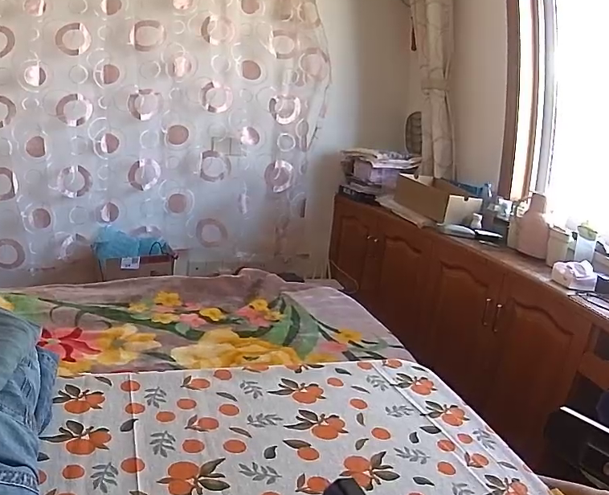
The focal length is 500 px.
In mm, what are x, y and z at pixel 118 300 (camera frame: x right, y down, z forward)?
(-540, 147, 1374)

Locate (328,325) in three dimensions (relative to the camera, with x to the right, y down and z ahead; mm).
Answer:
(71, 223, 1454)

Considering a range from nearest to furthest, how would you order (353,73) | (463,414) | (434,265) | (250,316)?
(463,414) < (250,316) < (434,265) < (353,73)

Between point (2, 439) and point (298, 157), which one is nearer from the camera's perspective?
point (2, 439)

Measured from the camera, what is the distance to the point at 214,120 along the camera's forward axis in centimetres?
220.5

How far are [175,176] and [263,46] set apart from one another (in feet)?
2.475

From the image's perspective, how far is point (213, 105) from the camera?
7.177ft

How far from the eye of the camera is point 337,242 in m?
2.548

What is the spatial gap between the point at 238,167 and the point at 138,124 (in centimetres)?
49.5

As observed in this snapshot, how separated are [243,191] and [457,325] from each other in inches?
44.63

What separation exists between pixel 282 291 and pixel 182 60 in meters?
1.157

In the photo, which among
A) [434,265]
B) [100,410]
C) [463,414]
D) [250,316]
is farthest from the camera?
[434,265]

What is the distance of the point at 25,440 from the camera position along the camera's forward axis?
0.275 meters

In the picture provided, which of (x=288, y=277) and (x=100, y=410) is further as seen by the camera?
(x=288, y=277)

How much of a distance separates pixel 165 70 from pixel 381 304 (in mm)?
1393

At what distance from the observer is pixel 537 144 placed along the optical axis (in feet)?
6.695

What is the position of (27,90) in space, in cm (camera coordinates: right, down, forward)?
(-109.2, -72.5, 180.5)

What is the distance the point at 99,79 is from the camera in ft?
6.373

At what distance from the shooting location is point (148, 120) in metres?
2.084

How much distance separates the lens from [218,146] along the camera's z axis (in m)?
2.241

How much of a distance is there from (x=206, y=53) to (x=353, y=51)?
30.11 inches

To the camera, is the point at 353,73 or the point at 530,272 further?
the point at 353,73

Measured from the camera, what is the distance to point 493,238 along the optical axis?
1961 millimetres
